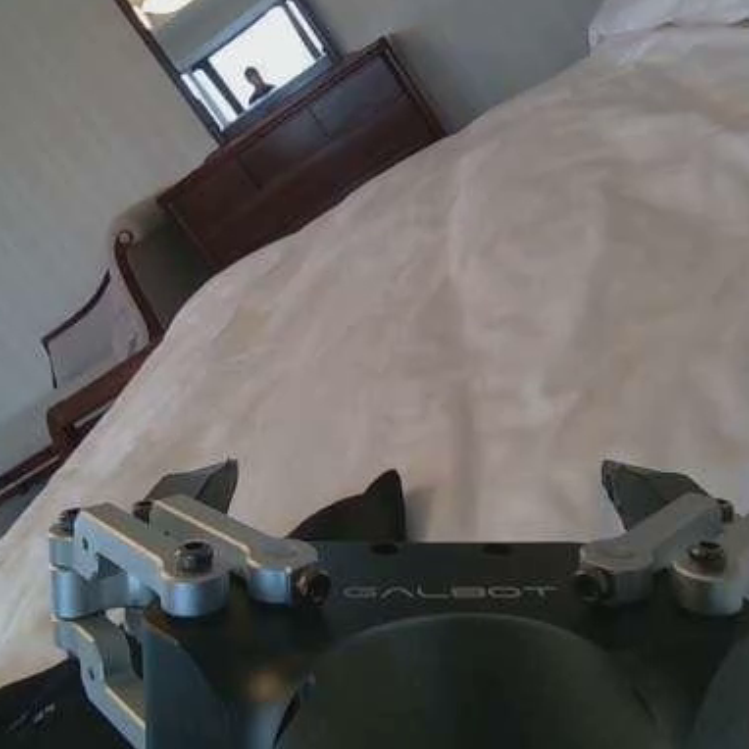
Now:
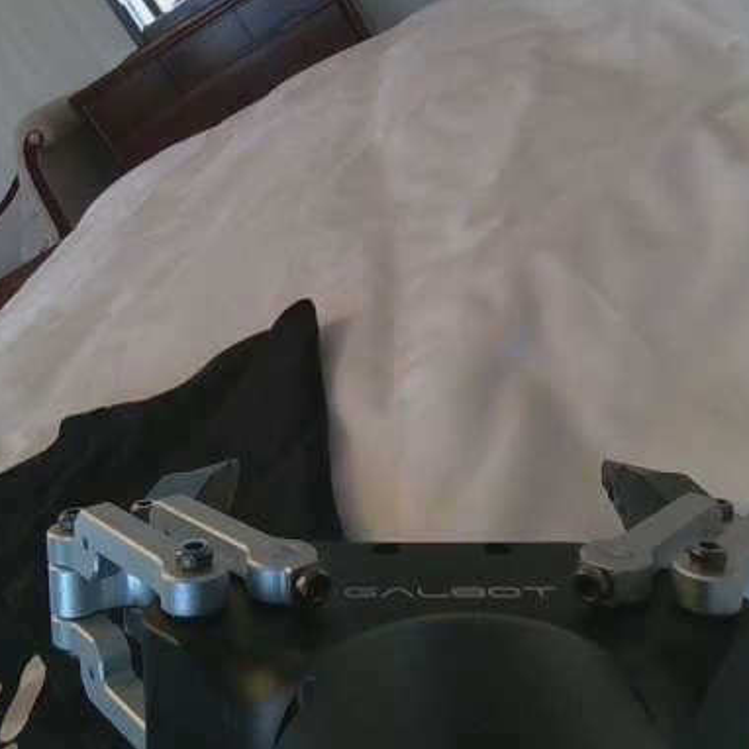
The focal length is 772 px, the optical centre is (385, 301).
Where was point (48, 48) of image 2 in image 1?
[136, 149]
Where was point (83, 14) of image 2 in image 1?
[168, 117]
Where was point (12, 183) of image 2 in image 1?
[104, 277]
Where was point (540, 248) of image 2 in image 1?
[617, 442]
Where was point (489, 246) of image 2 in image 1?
[567, 426]
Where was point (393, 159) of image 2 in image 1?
[468, 300]
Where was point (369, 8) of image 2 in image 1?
[442, 102]
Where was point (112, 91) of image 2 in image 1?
[196, 188]
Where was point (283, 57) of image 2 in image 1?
[356, 148]
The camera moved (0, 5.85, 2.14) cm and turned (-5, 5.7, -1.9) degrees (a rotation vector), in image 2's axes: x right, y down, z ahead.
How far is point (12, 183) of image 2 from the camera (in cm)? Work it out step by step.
In image 1: (104, 277)
Lens distortion: small
Corrected for the turn = (104, 277) rotated by (5, -5.7, 1.9) degrees = (13, 196)
Disparity in y = 196 - 183 = 13 px
Pixels from centre = 196 - 301 = -105 px
Depth = (focal length × move down - pixels from centre × move ahead) / disparity = (772 × 5.85 - (-105) × 2.14) / 13 = (4516.2 - (-224.7)) / 13 = 4740.9 / 13 = 364.7 cm
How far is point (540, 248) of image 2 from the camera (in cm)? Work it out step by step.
In image 1: (617, 442)
Lens distortion: small
Corrected for the turn = (617, 442) rotated by (5, -5.7, 1.9) degrees = (530, 377)
Disparity in y = 377 - 248 = 129 px
Pixels from centre = 377 - 301 = 76 px
Depth = (focal length × move down - pixels from centre × move ahead) / disparity = (772 × 5.85 - 76 × 2.14) / 129 = (4516.2 - 162.64) / 129 = 4353.56 / 129 = 33.7 cm
